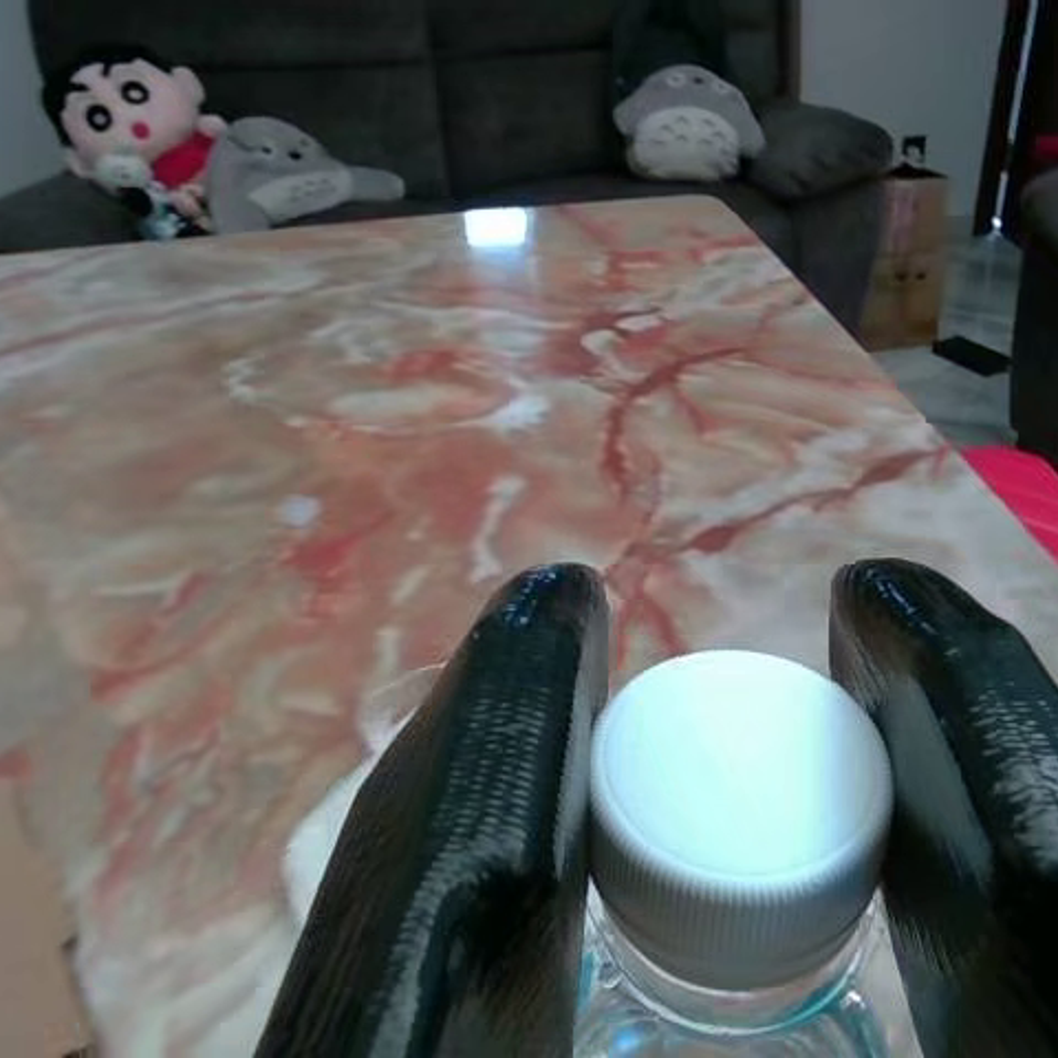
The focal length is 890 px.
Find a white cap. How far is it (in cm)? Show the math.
Pixel: (739, 770)
Endpoints: (741, 651), (741, 988)
Apparent span = 988 - 651 = 337 px
Actual span ≈ 3.0 cm
Distance from the camera = focal length * actual span / apparent span = 890 * 3.0 / 337 = 7.9 cm
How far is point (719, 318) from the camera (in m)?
0.53
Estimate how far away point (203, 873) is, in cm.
22.2
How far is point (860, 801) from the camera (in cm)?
7.5
